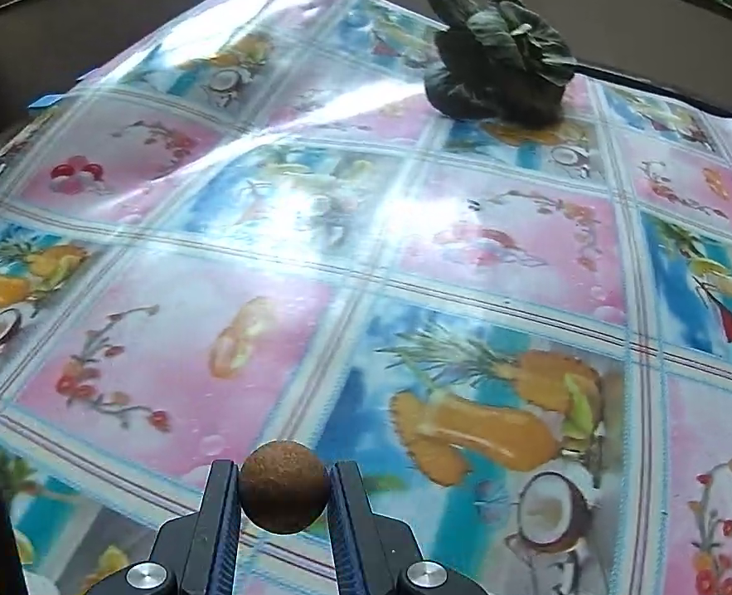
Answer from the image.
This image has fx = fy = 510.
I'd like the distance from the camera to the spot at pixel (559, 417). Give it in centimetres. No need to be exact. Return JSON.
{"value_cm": 20}
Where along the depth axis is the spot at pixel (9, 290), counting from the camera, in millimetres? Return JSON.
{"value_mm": 265}
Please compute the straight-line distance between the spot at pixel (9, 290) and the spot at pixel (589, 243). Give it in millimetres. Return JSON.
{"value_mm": 361}
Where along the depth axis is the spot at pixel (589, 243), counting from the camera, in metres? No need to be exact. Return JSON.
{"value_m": 0.29}
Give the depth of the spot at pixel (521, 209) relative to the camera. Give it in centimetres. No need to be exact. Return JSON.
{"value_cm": 31}
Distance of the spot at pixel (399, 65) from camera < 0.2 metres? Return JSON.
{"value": false}
